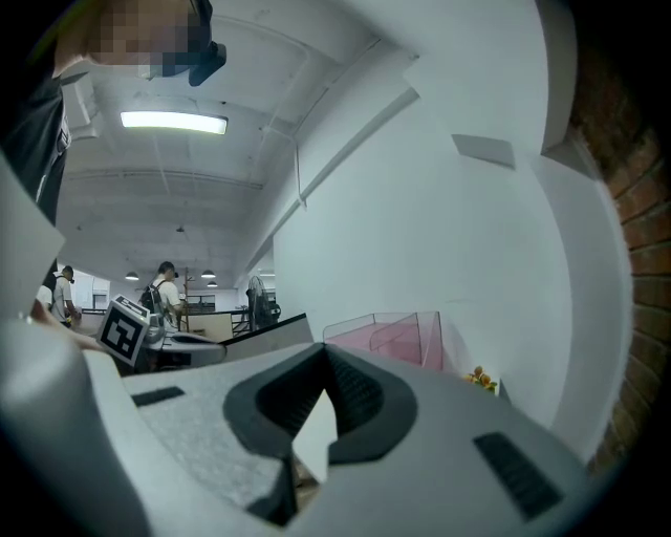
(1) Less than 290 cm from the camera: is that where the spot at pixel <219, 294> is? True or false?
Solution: false
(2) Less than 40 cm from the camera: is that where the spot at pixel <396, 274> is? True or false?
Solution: false
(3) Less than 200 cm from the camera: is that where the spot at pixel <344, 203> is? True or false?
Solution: true
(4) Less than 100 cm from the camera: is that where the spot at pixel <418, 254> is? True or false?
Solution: true
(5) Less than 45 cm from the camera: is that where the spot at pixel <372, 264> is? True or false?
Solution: false
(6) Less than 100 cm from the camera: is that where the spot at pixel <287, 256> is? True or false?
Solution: false
